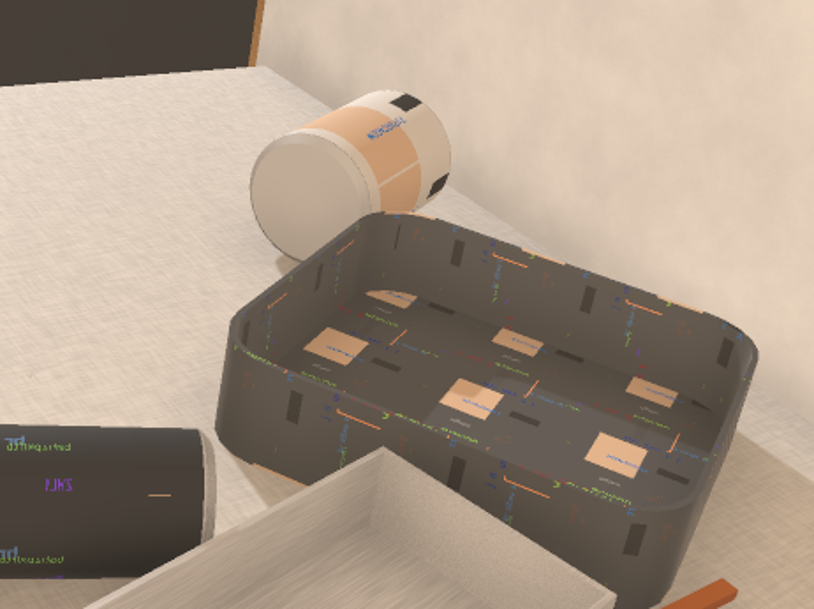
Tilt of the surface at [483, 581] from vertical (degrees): 0
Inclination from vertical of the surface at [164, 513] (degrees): 30
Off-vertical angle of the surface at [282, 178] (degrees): 0
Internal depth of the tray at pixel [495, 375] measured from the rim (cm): 5
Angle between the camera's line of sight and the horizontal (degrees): 28
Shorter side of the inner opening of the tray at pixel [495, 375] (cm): 18
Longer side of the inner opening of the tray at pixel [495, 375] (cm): 20
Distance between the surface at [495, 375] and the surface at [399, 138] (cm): 16
